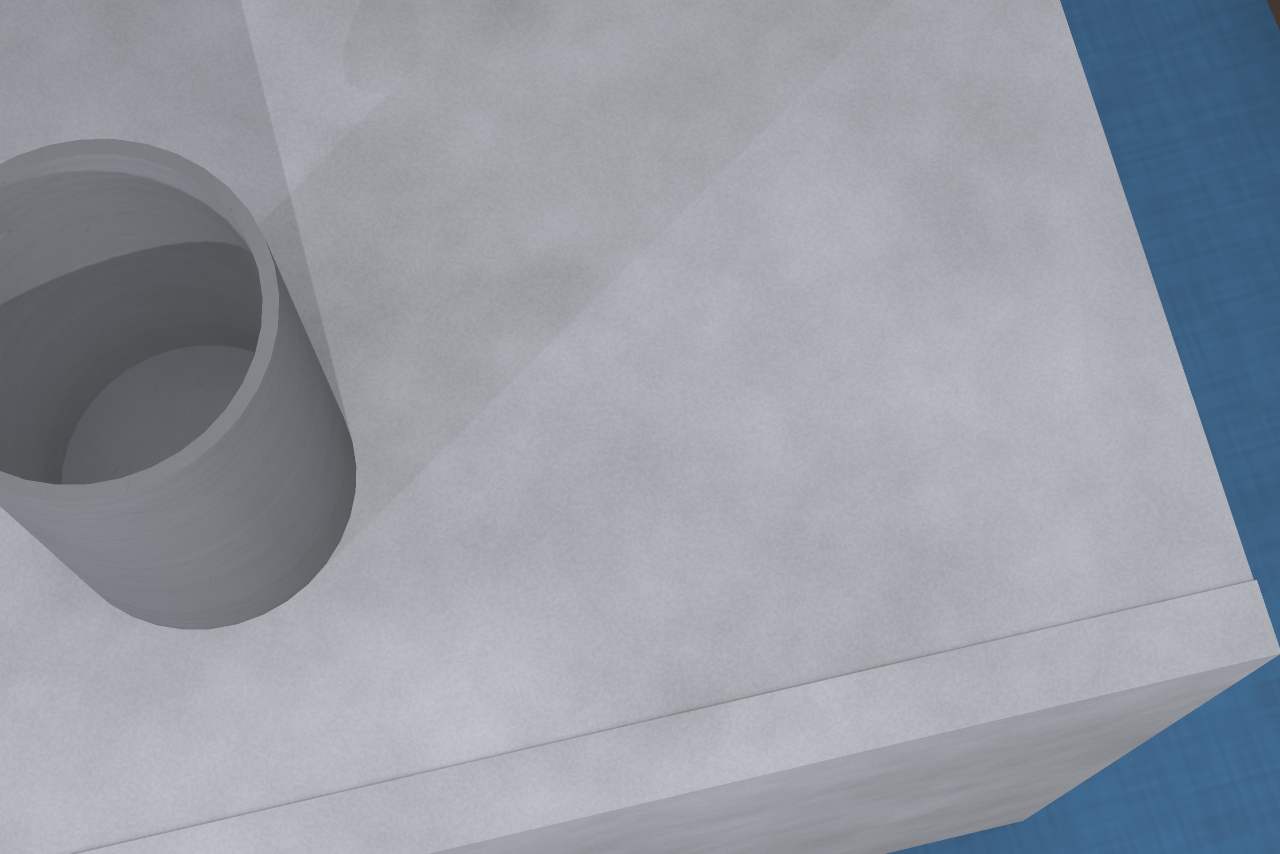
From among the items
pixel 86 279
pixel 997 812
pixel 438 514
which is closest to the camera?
pixel 86 279

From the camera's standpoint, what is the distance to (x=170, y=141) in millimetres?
488

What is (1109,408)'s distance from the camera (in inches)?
18.42

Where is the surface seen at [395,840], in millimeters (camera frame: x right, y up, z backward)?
(-53, -90, -437)

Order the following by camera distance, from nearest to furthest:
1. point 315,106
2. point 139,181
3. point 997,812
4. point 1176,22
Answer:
point 139,181, point 315,106, point 997,812, point 1176,22

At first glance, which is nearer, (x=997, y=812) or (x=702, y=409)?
(x=702, y=409)

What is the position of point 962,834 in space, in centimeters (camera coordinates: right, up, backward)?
(11.9, -15.0, -74.2)

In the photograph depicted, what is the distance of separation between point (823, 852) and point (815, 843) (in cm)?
4.2

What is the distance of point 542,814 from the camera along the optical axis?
43.8 centimetres

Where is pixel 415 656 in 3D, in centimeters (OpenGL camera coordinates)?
(-5.0, -5.1, -45.0)

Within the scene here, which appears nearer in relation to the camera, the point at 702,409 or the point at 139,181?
the point at 139,181

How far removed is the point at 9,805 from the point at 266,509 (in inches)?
3.96

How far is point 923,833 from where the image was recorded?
696 millimetres

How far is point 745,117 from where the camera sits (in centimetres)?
49.0

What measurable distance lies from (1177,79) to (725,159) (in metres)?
0.416

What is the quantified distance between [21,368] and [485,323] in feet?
0.353

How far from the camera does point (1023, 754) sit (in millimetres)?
526

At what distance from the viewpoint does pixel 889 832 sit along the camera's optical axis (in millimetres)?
659

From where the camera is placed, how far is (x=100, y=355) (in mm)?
451

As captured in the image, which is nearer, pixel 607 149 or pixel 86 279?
pixel 86 279

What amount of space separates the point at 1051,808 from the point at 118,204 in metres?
0.476

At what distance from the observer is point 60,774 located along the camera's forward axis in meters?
0.441

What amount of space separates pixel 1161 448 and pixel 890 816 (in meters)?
0.186
